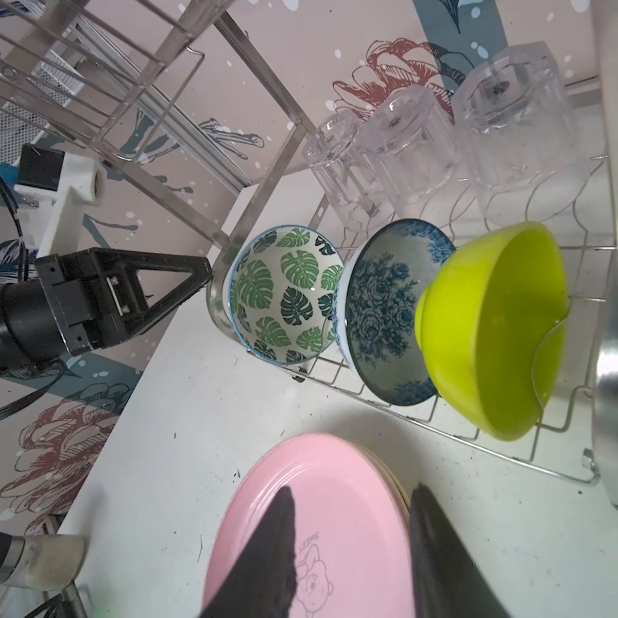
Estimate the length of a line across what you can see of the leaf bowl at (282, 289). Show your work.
Real span ≈ 12.1 cm
Edges: (275, 363), (290, 226)
Span in the image = √((290 - 275)² + (363 - 226)²) = 138 px
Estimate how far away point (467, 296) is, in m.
0.162
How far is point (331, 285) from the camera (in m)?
0.363
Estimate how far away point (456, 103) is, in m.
0.250
